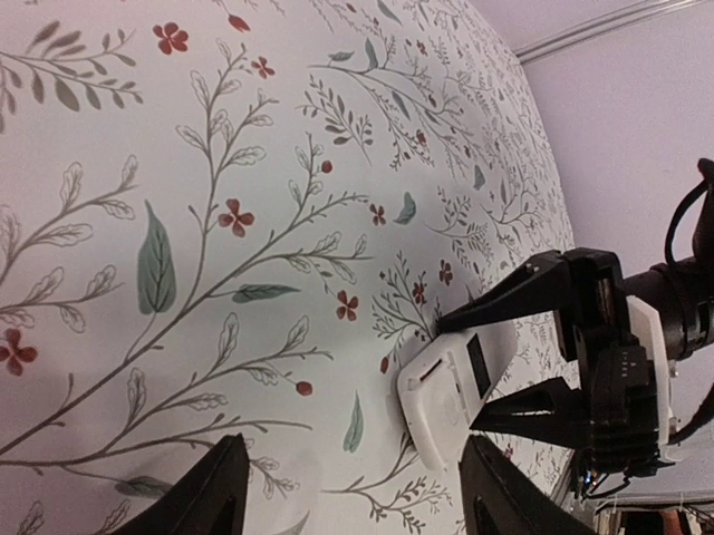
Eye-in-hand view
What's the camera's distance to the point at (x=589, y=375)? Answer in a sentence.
Measured from the camera, the point at (x=589, y=375) is 16.3 centimeters away.

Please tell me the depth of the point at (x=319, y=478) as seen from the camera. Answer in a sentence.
Along the camera's viewing axis, the point at (x=319, y=478) is 13.5 centimeters out.

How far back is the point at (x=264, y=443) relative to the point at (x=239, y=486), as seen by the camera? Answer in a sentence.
The point at (x=264, y=443) sits deeper in the scene than the point at (x=239, y=486), by 3.6 centimeters.

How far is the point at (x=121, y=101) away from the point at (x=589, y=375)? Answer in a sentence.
The actual distance between the point at (x=121, y=101) and the point at (x=589, y=375) is close to 23.5 centimeters.

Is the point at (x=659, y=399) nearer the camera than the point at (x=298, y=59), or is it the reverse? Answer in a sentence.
Of the point at (x=659, y=399) and the point at (x=298, y=59), the one in front from the camera's view is the point at (x=659, y=399).

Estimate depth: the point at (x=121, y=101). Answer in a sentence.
The distance between the lens and the point at (x=121, y=101) is 10.4 centimeters.

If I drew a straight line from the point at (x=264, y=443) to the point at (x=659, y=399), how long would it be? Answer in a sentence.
The actual distance between the point at (x=264, y=443) and the point at (x=659, y=399) is close to 13.5 centimeters.

